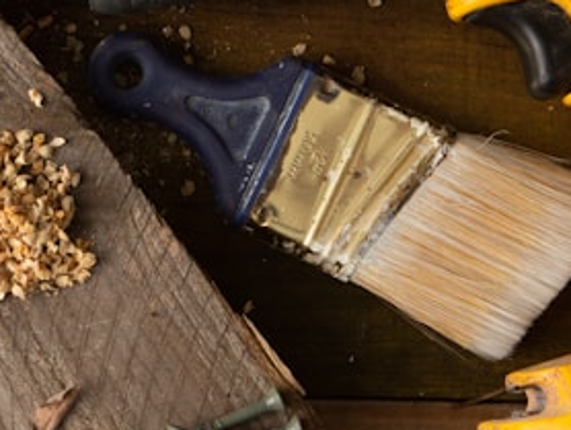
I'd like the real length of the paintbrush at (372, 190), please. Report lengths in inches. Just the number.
6.2
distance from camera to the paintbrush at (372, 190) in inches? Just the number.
23.9
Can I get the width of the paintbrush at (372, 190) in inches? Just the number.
2.1
